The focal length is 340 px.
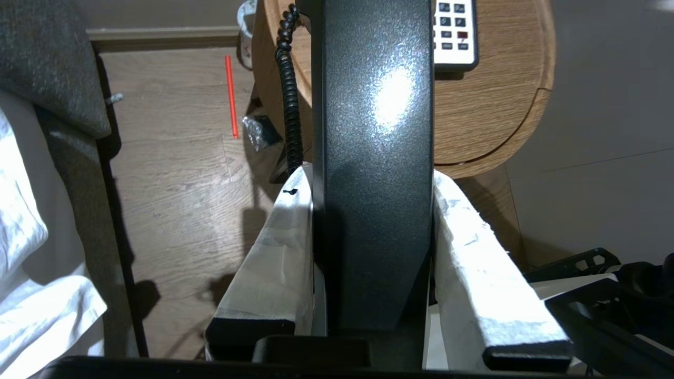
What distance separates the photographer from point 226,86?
0.925 m

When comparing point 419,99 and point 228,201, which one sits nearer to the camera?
point 419,99

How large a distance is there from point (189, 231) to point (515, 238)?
102.0cm

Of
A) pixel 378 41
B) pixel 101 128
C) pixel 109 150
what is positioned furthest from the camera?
pixel 109 150

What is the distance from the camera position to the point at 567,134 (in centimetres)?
92.9

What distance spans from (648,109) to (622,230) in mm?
296

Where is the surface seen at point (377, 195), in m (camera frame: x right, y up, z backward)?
(0.011, 0.000, -0.090)

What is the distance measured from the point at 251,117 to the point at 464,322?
933 mm

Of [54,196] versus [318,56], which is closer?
[318,56]

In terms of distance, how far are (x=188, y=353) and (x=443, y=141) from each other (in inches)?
30.00

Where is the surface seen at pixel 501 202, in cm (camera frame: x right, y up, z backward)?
(55.8, -2.9, -116.0)

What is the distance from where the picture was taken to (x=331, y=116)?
8.9cm

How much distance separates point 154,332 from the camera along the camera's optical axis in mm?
800

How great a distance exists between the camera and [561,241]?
1.015 metres

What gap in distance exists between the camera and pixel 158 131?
33.71 inches

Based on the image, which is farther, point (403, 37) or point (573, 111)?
point (573, 111)

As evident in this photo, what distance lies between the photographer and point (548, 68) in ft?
1.560

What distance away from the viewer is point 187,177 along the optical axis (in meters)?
0.864

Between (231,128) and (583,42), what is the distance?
917 mm

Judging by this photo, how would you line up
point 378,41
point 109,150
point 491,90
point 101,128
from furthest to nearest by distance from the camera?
point 109,150 → point 101,128 → point 491,90 → point 378,41

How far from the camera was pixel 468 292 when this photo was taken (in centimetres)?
6.5

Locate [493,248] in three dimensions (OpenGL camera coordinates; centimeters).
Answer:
(3.5, -1.2, -7.6)

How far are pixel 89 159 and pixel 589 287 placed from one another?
0.792 meters
